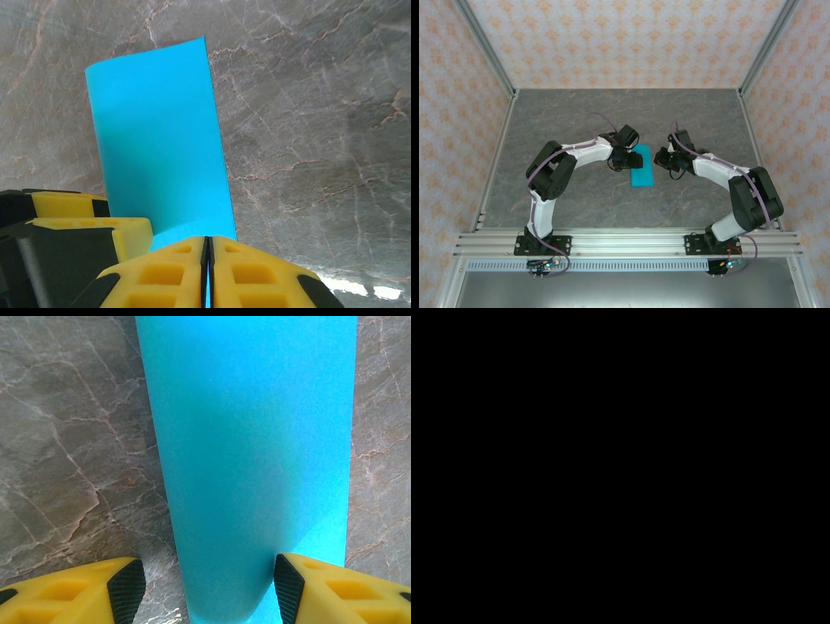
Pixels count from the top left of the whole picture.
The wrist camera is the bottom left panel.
The Euclidean distance from the gripper fingertips to the sheet seen at (257, 444) is 2 in.
